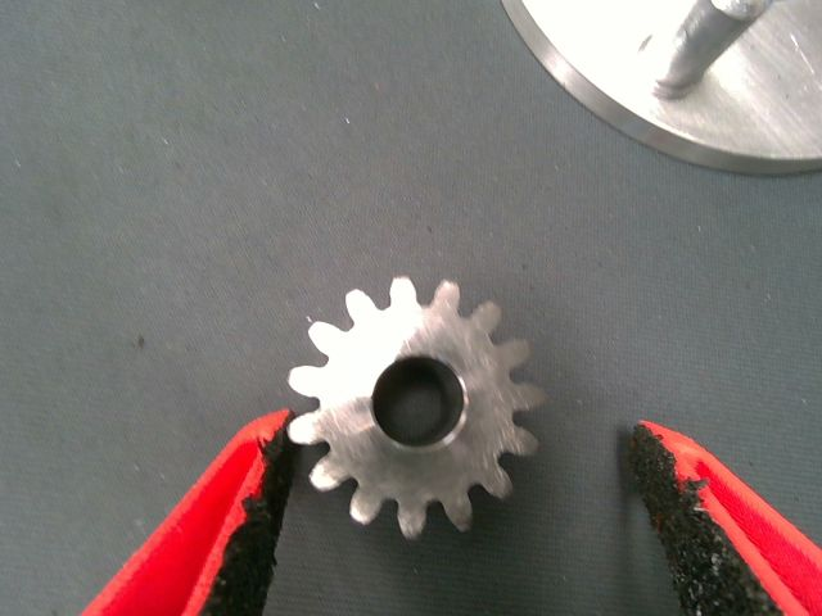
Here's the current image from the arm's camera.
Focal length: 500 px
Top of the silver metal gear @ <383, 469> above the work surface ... 25 mm
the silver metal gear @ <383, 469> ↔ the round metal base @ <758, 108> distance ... 120 mm
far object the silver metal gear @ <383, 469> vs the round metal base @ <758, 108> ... The round metal base
